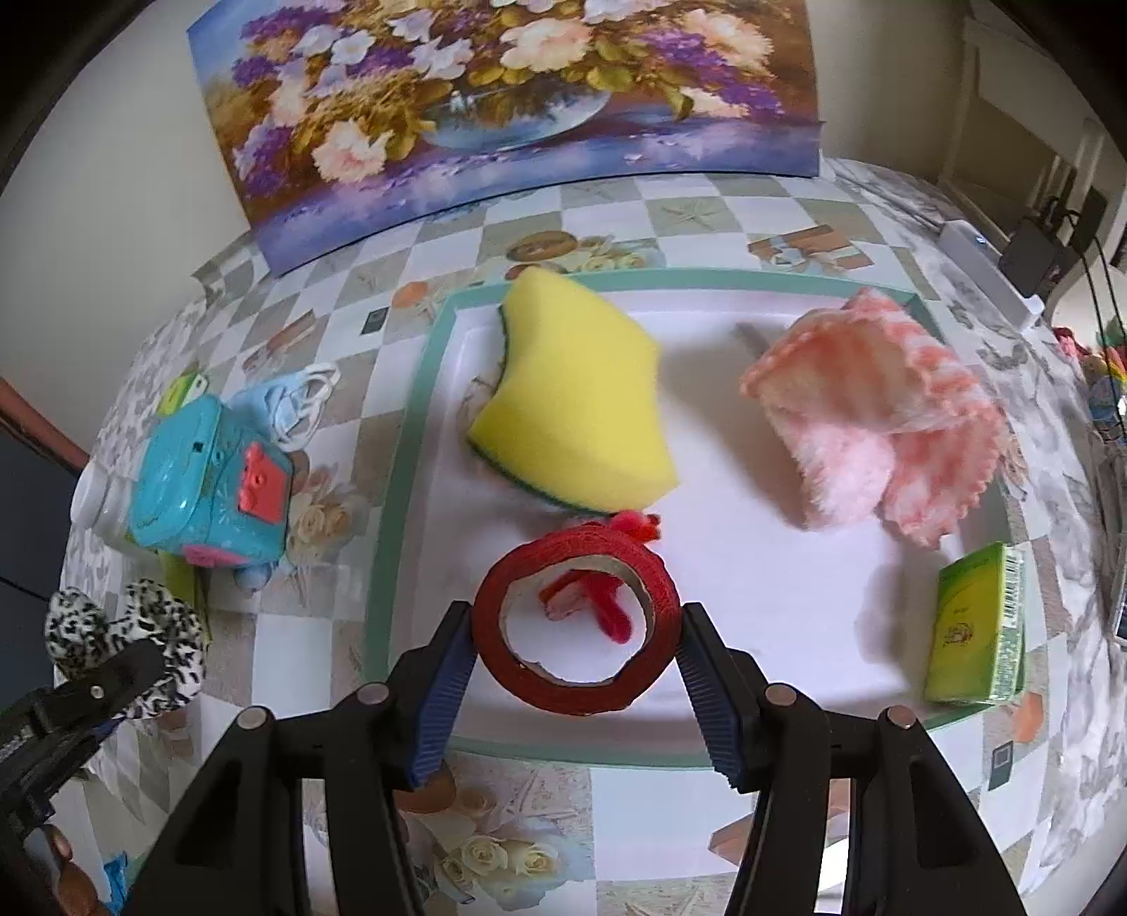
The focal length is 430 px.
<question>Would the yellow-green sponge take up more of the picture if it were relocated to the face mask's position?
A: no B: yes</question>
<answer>A</answer>
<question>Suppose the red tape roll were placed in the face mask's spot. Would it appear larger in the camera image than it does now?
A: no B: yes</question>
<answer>A</answer>
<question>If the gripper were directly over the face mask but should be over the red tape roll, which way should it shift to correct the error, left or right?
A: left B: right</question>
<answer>B</answer>
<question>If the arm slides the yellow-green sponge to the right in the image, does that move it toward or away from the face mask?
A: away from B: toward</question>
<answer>A</answer>
